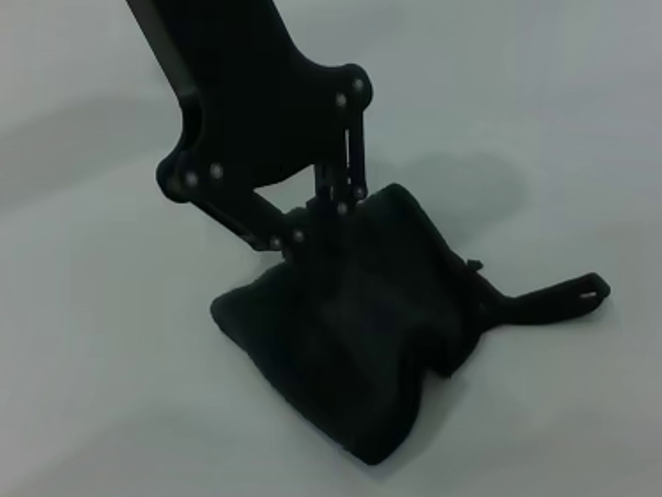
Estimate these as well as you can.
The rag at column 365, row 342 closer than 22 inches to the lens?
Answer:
Yep
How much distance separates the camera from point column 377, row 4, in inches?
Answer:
24.0
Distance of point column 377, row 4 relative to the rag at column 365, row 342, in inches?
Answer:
10.7
